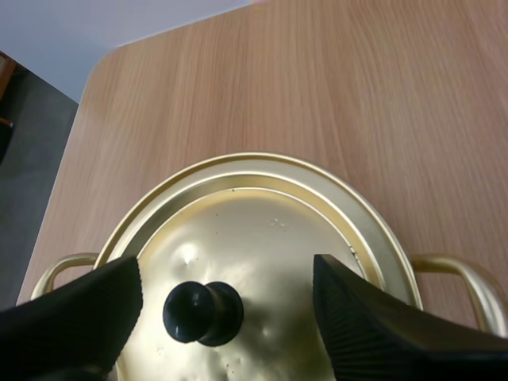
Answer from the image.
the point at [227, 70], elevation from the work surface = 0.0 centimetres.
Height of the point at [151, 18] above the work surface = 2.0 centimetres.
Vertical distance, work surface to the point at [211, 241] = 7.2 centimetres.
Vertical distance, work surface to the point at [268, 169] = 7.7 centimetres.
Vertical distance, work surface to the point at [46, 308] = 15.8 centimetres.
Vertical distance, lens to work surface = 21.1 centimetres.
